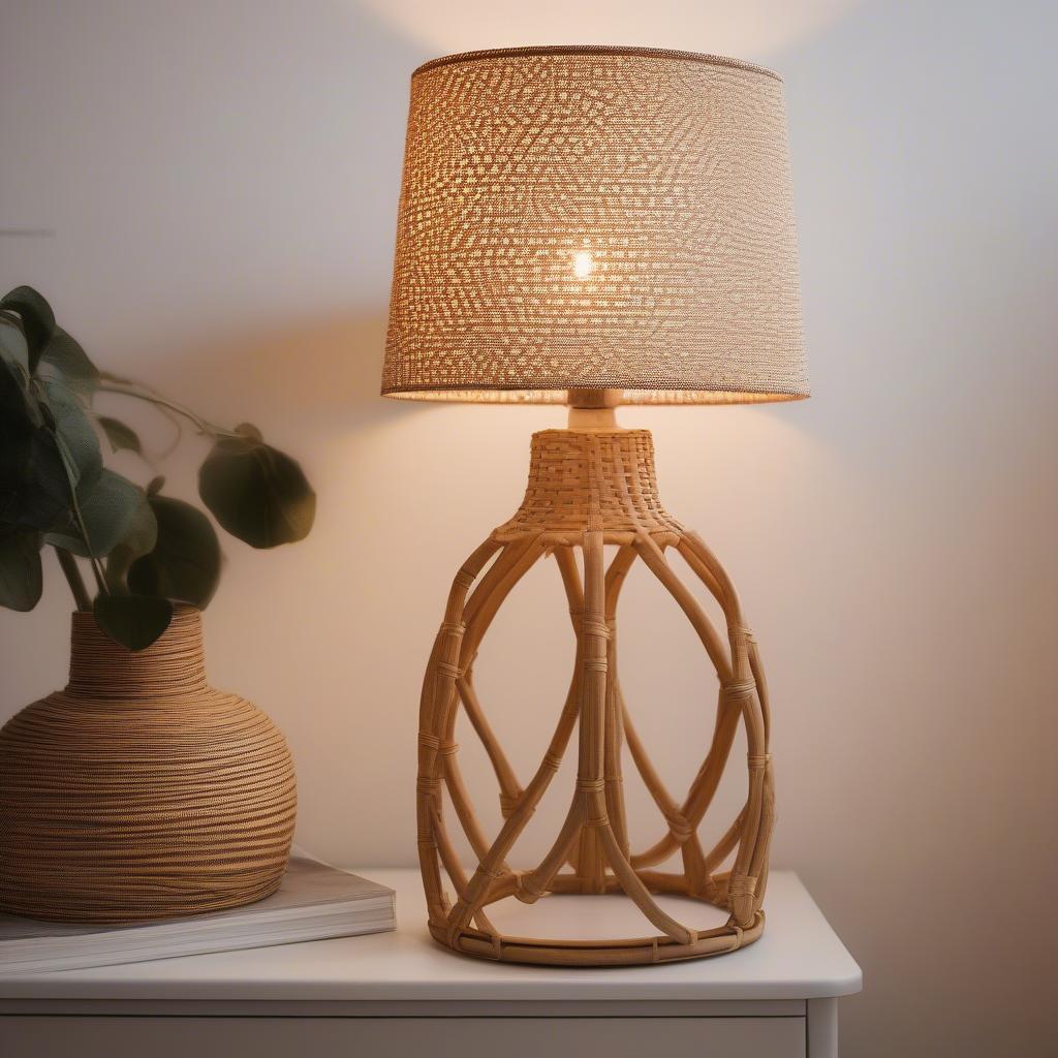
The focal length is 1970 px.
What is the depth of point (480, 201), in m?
1.238
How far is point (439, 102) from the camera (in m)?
1.272
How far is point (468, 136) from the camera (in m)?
1.249
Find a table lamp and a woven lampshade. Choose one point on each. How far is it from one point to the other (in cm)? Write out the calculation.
Table lamp: at (591, 319), depth ≈ 121.7 cm
Woven lampshade: at (595, 230), depth ≈ 122.1 cm
Gap in the image plane ≈ 5.5 cm
Depth gap = 122.1 - 121.7 = 0.4 cm
Distance = sqrt(gap in the image plane^2 + depth gap^2) = sqrt(5.5^2 + 0.4^2) = 5.5 cm
